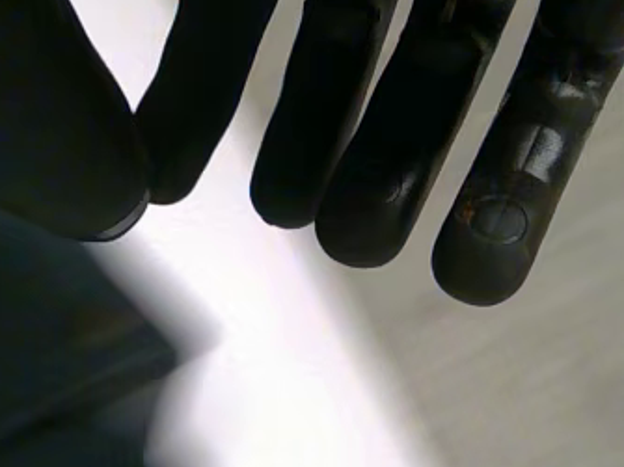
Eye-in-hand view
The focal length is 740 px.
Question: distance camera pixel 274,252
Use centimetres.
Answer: 55.6

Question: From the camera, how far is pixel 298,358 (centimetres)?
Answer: 49.9

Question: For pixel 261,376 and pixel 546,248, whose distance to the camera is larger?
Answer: pixel 546,248

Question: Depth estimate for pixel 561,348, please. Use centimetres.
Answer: 57.0

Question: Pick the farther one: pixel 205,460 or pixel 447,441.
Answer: pixel 447,441

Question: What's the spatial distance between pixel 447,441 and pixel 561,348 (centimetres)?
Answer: 12.1

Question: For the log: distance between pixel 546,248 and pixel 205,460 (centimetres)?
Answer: 33.2

